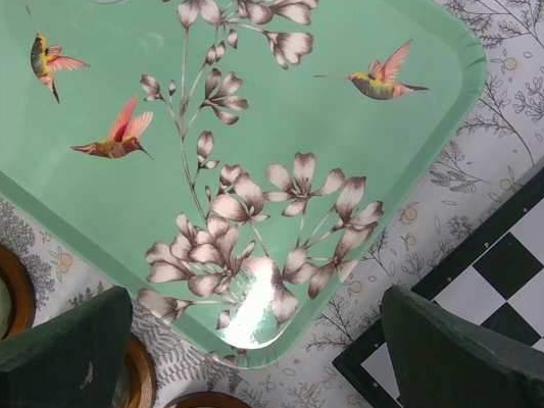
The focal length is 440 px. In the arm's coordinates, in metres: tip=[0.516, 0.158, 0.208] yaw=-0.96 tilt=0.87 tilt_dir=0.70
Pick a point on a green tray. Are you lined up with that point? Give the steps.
Green tray: pixel (234, 274)
Where the gripper would land if it went straight down: (285, 259)
Gap right in the picture ≈ -0.040 m
Gap up in the picture ≈ -0.012 m
Picture right, in the arm's axes = (cos(yaw), sin(yaw)) = (cos(-0.96), sin(-0.96)) = (0.574, -0.819)
Picture up, in the arm's axes = (-sin(yaw), cos(yaw)) = (0.819, 0.574)
Move = gap right × picture right + gap up × picture up = -0.040 × (0.574, -0.819) + (-0.012) × (0.819, 0.574) = (-0.033, 0.026) m
Target = tip + move = (0.516, 0.158) + (-0.033, 0.026) = (0.483, 0.184) m
Distance to move = √((-0.033)² + 0.026²) = 0.042 m
Lined up (within 0.02 m)? 0.042 ≥ 0.02, so no
